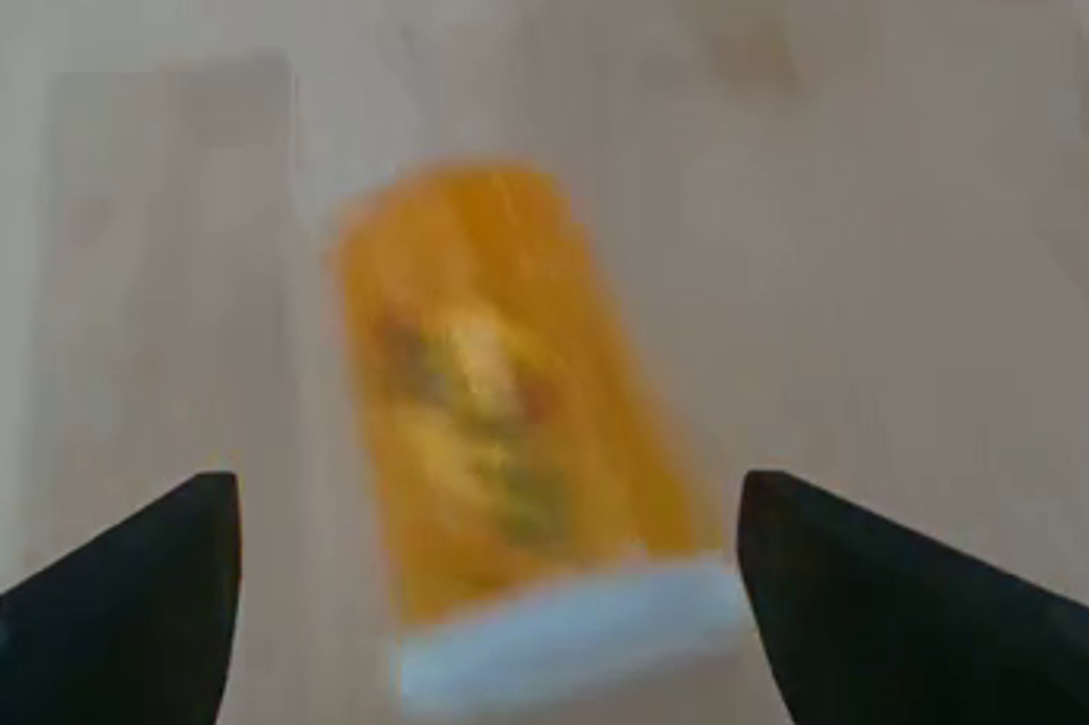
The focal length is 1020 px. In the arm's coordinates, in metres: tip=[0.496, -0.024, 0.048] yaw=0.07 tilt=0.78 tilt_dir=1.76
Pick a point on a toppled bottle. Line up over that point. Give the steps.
Toppled bottle: pixel (506, 428)
Where the gripper would land: (501, 551)
Error right in the image ~ 0.001 m
Error up in the image ~ 0.017 m
Image right, in the arm's axes = (cos(yaw), sin(yaw)) = (cos(0.07), sin(0.07)) = (0.998, 0.070)
Image up, in the arm's axes = (-sin(yaw), cos(yaw)) = (-0.070, 0.998)
Move = error right * image right + error up * image up = 0.001 * (0.998, 0.070) + 0.017 * (-0.070, 0.998) = (0.000, 0.017) m
New position = tip + move = (0.496, -0.024) + (0.000, 0.017) = (0.496, -0.007) m
Distance to move = sqrt(0.000**2 + 0.017**2) = 0.017 m
Lined up before moving (within 0.02 m)? 0.017 < 0.02, so yes
